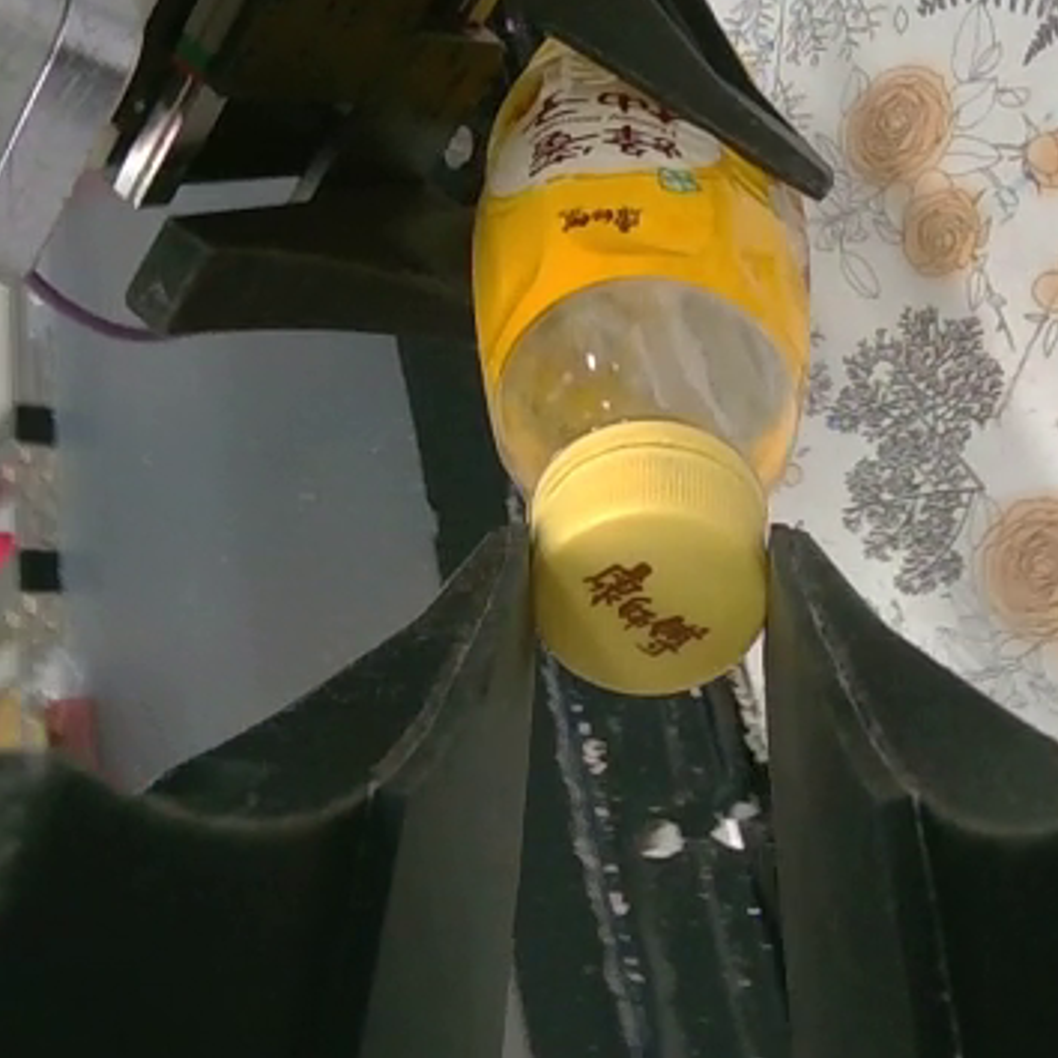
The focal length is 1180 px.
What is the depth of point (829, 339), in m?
0.381
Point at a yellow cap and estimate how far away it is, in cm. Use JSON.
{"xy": [650, 509], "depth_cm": 14.1}
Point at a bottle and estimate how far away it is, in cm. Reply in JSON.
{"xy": [644, 330], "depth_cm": 18.1}
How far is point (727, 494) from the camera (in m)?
0.148
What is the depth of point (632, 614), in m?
0.110
